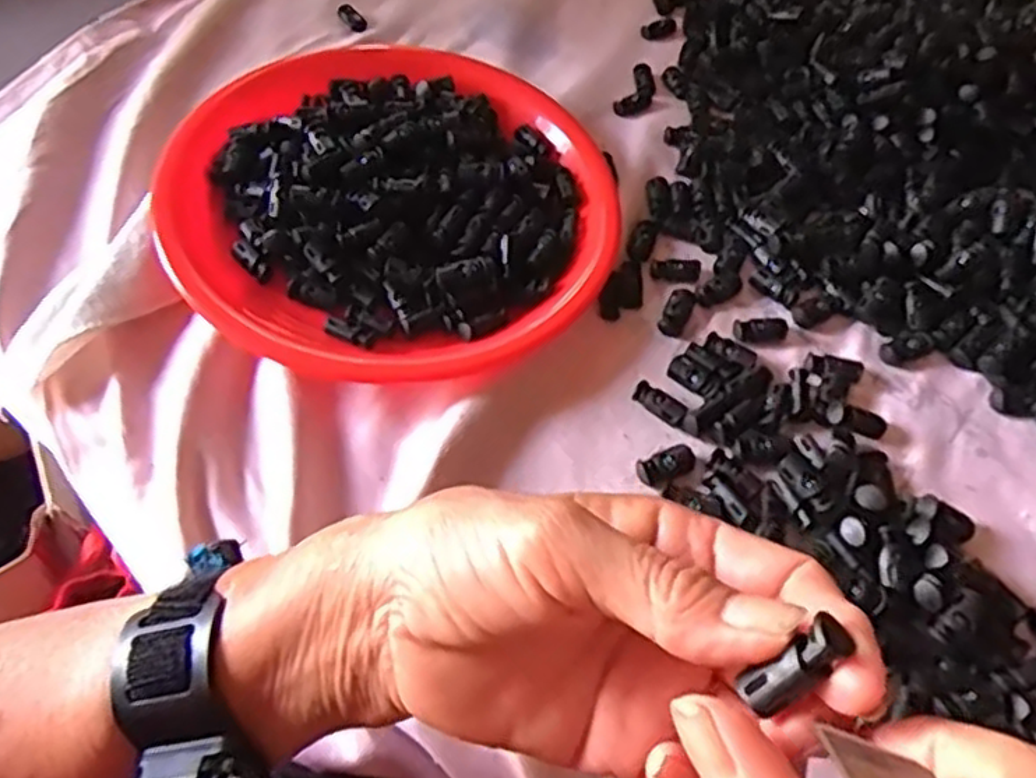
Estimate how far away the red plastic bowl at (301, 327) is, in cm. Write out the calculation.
Edges: (150, 213), (621, 213)
Actual span ≈ 28.5 cm
Span in pixels = 621 - 150 = 471 px
Focal length ≈ 820 px
Distance from the camera = focal length · actual span / span in pixels = 820 · 28.5 / 471 = 49.6 cm
